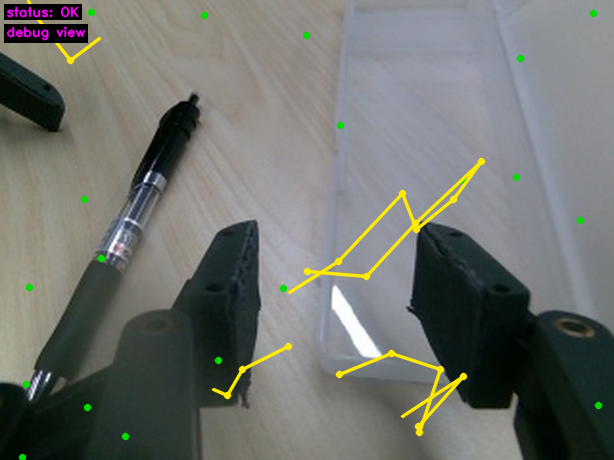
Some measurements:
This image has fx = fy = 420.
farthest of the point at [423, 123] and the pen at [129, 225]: The point at [423, 123].
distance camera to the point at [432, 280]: 9.2 centimetres.
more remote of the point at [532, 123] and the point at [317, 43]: The point at [317, 43].
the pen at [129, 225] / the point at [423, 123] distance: 13.3 centimetres.
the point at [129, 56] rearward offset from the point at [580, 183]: 6.7 centimetres.
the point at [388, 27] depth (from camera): 23.3 centimetres.
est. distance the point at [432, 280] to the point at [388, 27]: 18.9 centimetres.
